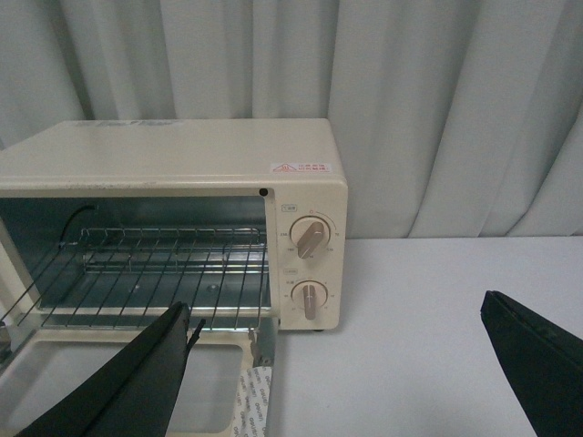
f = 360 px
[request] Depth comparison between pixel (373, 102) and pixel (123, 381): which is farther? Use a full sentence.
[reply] For pixel (373, 102) versus pixel (123, 381), the deeper object is pixel (373, 102).
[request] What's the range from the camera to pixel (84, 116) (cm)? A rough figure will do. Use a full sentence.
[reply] The distance from the camera to pixel (84, 116) is 48 centimetres.
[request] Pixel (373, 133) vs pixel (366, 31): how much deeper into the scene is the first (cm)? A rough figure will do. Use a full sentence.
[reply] The front-to-back separation from pixel (366, 31) back to pixel (373, 133) is 7 centimetres.
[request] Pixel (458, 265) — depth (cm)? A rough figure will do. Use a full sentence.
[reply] Pixel (458, 265) lies at roughly 53 centimetres from the camera.
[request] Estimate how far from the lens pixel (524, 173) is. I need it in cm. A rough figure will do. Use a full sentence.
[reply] The estimated depth of pixel (524, 173) from the camera is 52 centimetres.
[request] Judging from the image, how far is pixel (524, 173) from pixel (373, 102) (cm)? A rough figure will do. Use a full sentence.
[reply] The 3D distance between pixel (524, 173) and pixel (373, 102) comes to 25 centimetres.
